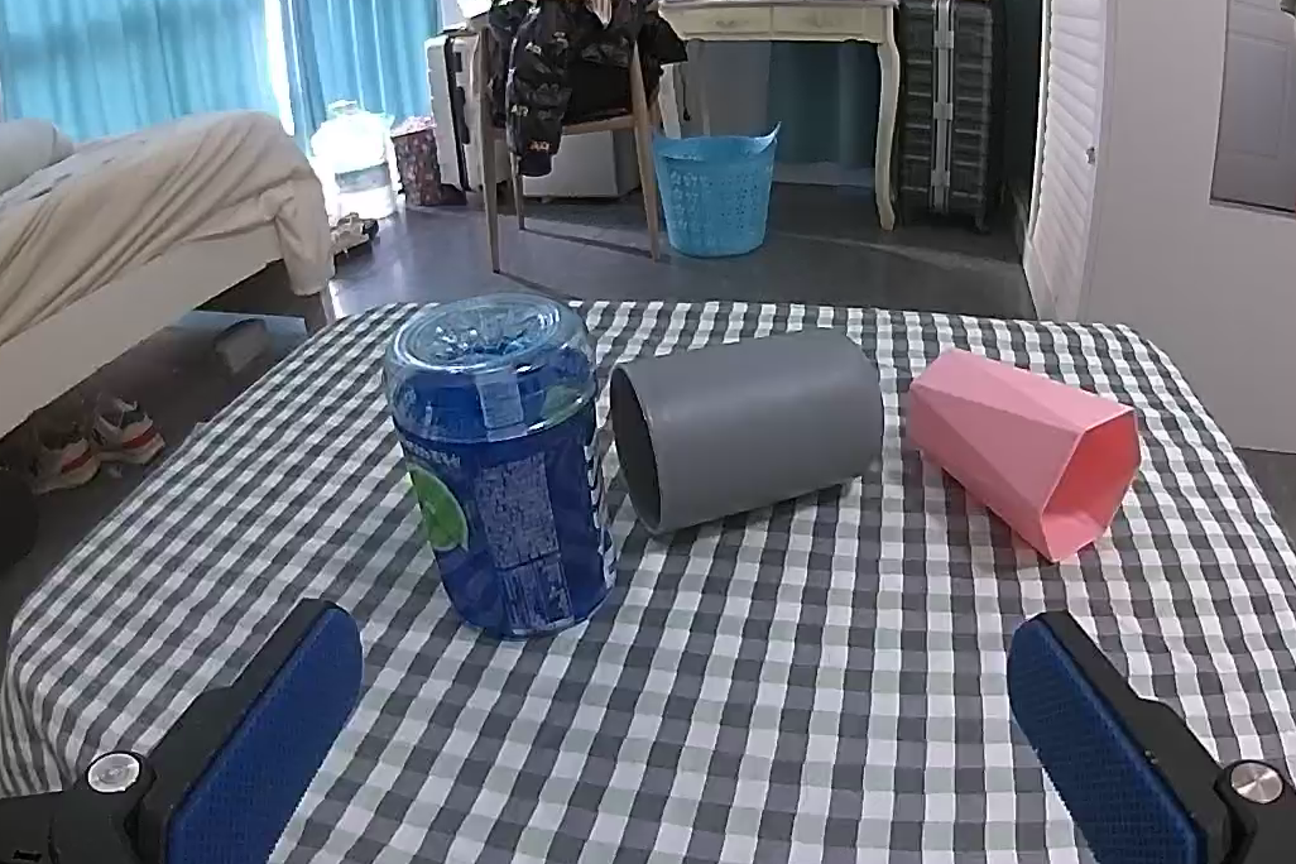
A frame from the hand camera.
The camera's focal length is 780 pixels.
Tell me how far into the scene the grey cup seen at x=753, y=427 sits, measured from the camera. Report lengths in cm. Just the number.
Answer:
30
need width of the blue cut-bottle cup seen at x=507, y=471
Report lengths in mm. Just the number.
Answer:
64
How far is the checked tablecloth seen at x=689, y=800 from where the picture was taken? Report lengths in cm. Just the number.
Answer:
21
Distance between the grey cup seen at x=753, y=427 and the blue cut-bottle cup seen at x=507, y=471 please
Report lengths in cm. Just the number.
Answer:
10
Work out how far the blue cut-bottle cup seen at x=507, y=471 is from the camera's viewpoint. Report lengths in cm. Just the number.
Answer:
24
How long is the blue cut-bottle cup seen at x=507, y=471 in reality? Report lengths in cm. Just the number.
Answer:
12
